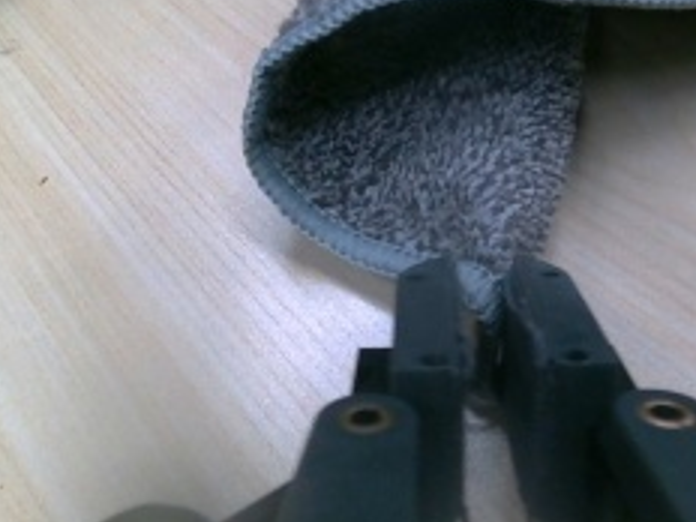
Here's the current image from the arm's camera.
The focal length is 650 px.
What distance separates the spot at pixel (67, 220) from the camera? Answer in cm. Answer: 14.3
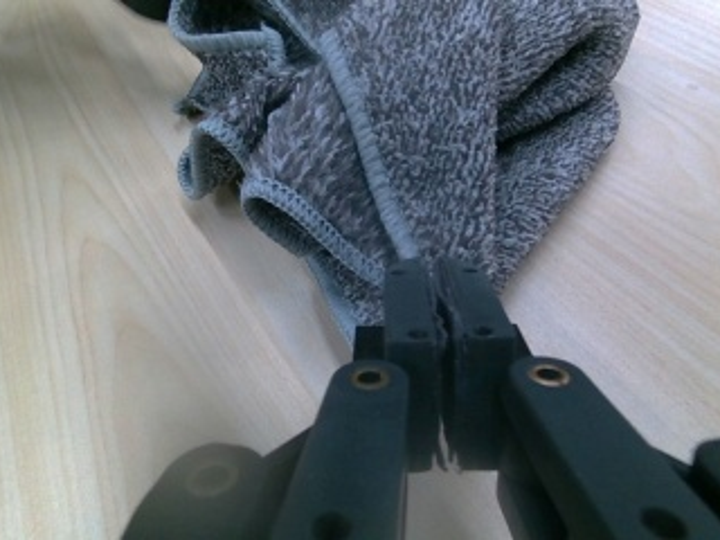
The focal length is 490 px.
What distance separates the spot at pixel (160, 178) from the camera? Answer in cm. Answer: 19.0
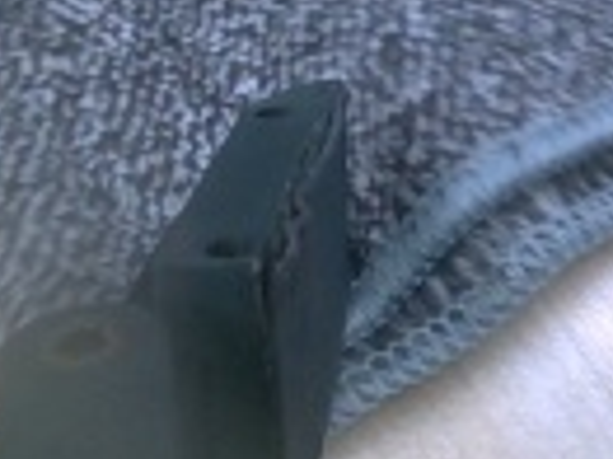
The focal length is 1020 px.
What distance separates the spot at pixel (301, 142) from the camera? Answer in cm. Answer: 8.4
